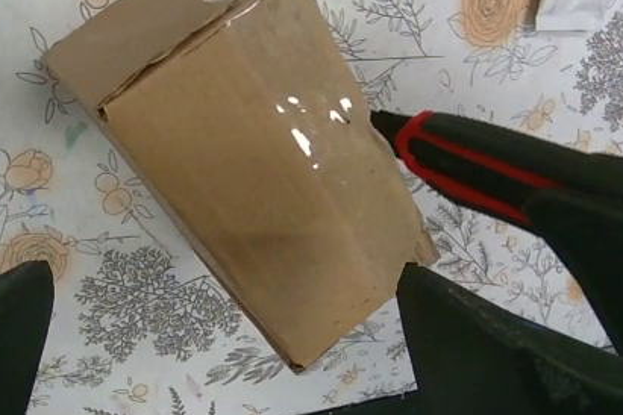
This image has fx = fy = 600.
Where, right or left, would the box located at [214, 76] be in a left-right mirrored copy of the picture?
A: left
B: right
B
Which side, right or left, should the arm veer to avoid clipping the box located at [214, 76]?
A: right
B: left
A
